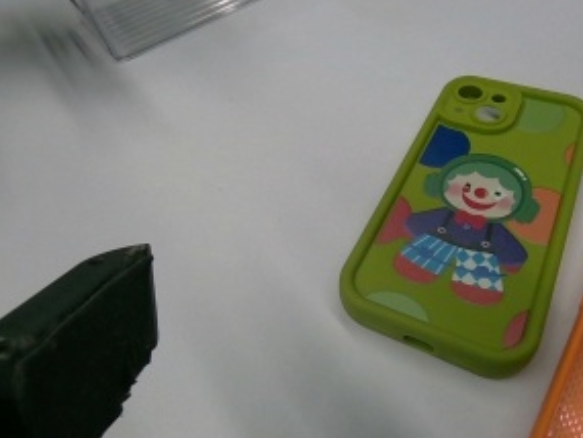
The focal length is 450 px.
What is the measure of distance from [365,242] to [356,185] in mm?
45

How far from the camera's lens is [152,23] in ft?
1.176

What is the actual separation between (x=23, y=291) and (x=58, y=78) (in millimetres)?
181

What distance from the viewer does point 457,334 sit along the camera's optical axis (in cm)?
15.0

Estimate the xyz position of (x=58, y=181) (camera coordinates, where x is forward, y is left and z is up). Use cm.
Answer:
(25.9, 13.0, 2.1)

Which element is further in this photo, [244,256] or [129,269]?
[244,256]

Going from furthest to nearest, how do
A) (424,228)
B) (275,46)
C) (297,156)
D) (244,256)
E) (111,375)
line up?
(275,46)
(297,156)
(244,256)
(424,228)
(111,375)

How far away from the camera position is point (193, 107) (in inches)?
11.01

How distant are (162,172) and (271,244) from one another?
8.3 cm

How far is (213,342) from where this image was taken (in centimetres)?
17.9

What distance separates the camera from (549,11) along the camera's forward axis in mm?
282

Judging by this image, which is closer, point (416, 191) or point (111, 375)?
point (111, 375)

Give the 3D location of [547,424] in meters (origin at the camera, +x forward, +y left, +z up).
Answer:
(0.132, -0.080, -0.065)

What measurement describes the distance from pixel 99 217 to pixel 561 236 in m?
0.215

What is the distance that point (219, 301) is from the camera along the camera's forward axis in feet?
0.623

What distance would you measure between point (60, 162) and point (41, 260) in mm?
71

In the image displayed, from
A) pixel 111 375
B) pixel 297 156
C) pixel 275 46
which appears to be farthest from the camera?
pixel 275 46

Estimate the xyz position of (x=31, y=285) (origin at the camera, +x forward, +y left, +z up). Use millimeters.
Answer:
(215, 120, -31)

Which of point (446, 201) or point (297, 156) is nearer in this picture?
point (446, 201)

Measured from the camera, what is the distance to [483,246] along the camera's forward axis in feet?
0.559

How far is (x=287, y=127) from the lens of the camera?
0.252m

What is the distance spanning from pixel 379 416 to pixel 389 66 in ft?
0.674

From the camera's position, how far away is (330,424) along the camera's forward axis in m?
0.151
